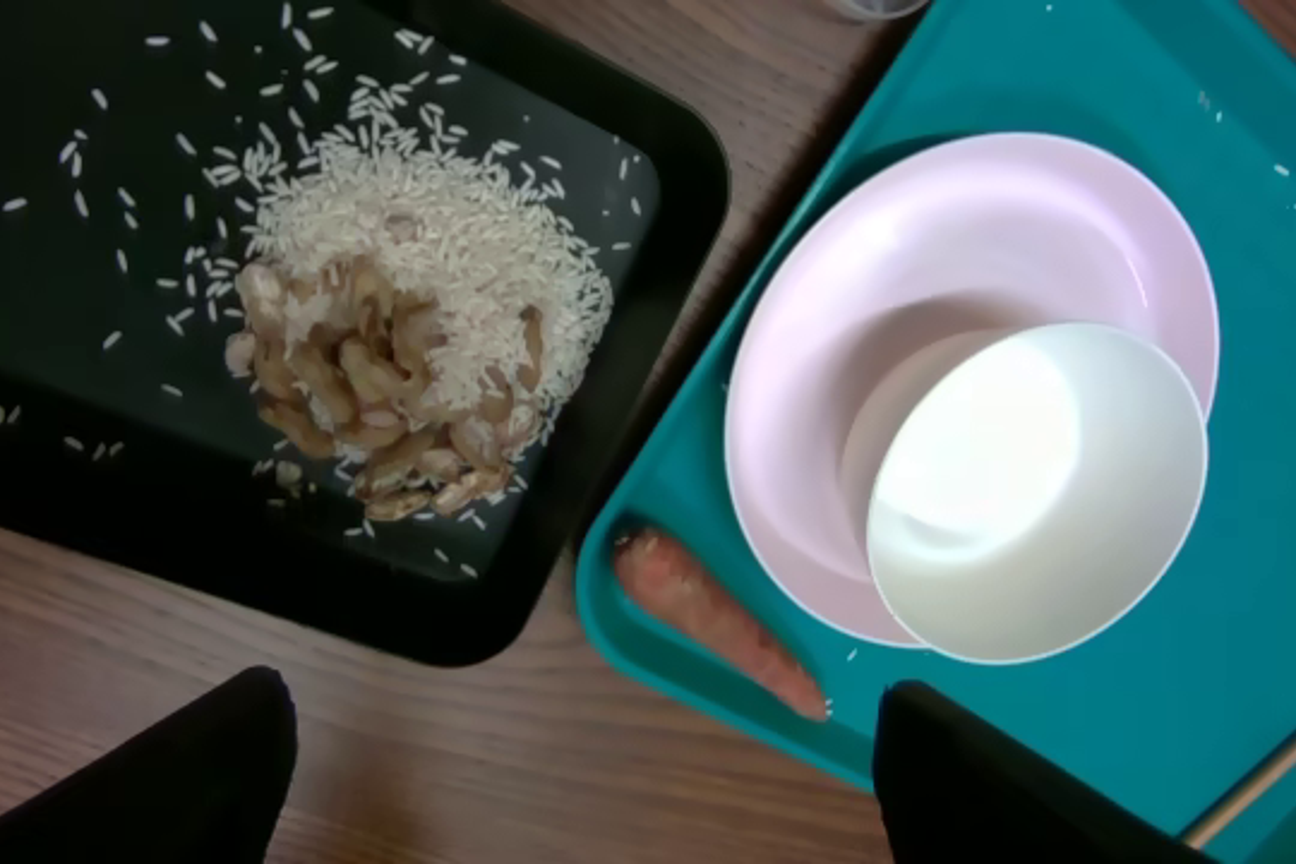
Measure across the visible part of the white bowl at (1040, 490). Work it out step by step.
True size ≈ 11.8 cm
Edges: (904, 624), (1170, 358)
Apparent size = √((1170 - 904)² + (624 - 358)²) = 376 px
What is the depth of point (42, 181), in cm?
22.7
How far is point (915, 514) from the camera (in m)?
0.296
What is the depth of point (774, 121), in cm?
25.4
